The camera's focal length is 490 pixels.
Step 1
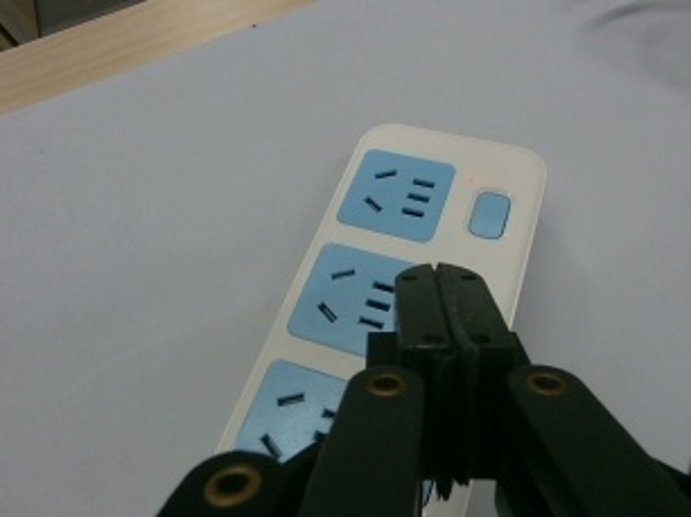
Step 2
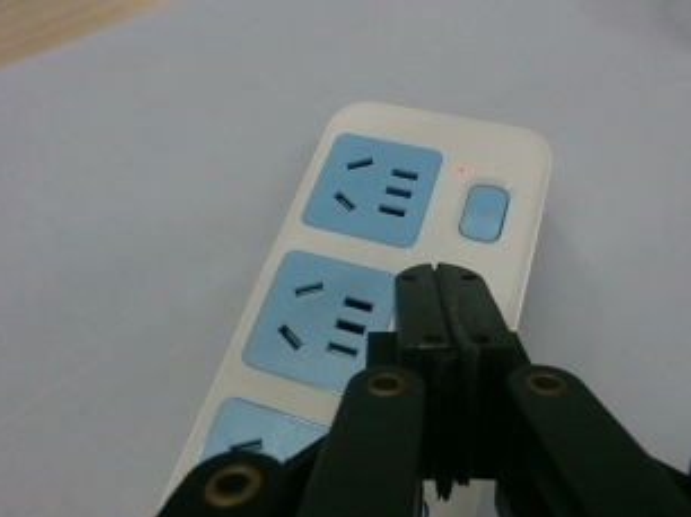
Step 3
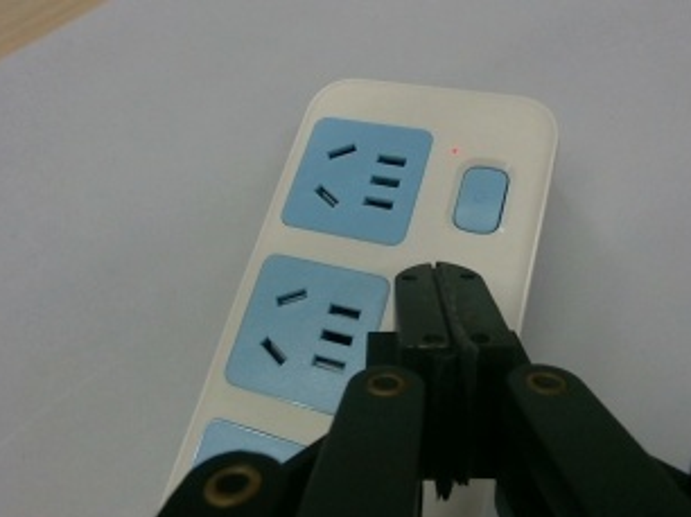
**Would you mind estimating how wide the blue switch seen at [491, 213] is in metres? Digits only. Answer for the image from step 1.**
0.012

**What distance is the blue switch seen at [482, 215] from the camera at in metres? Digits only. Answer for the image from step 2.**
0.136

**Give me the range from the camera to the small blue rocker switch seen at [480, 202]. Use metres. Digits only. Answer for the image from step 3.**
0.121

